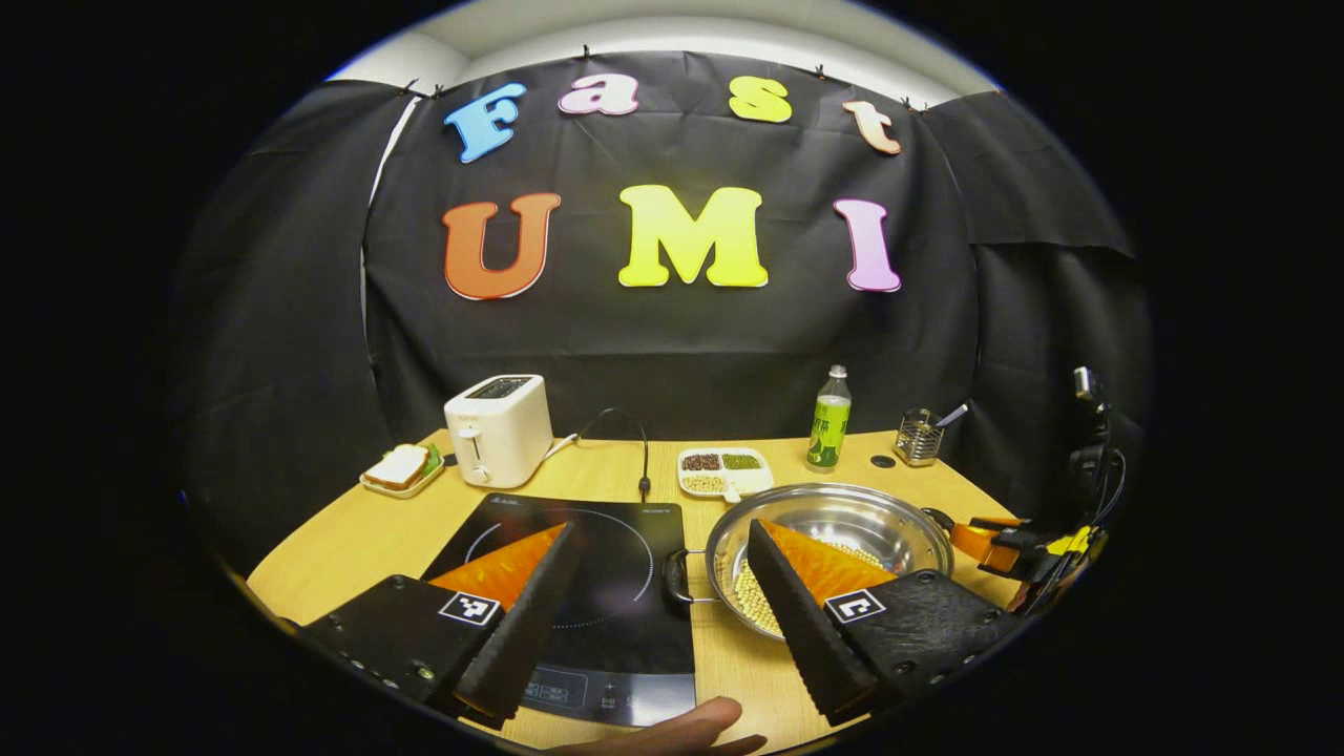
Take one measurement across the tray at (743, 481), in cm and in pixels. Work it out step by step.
Real size ≈ 14.2 cm
Edge pixels: (678, 475), (772, 475)
Size in pixels = 772 − 678 = 94 px
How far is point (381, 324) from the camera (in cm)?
62.5
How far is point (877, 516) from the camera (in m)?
0.292
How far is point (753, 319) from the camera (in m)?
0.725
